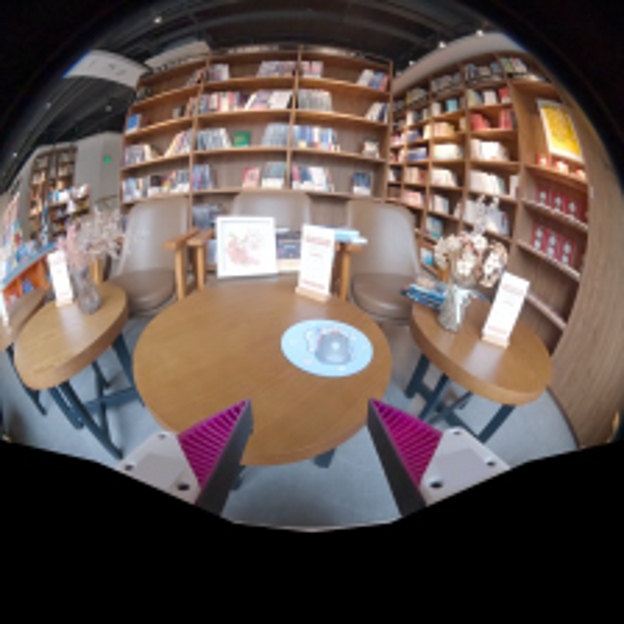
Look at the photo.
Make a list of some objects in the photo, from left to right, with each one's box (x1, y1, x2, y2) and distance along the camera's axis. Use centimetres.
1. brown leather chair: [109, 198, 195, 315]; 110.0 cm
2. white picture frame: [214, 214, 279, 279]; 108.5 cm
3. book: [231, 131, 251, 148]; 173.1 cm
4. brown leather chair: [231, 189, 312, 231]; 122.5 cm
5. book: [242, 167, 259, 187]; 196.5 cm
6. round blue mouse pad: [281, 320, 373, 376]; 52.7 cm
7. white sign stand: [295, 226, 334, 301]; 67.3 cm
8. gray computer mouse: [315, 332, 351, 365]; 48.2 cm
9. brown leather chair: [345, 198, 421, 323]; 133.6 cm
10. book: [354, 173, 370, 195]; 199.4 cm
11. glass vase: [437, 279, 471, 332]; 59.5 cm
12. white sign stand: [482, 273, 529, 348]; 57.5 cm

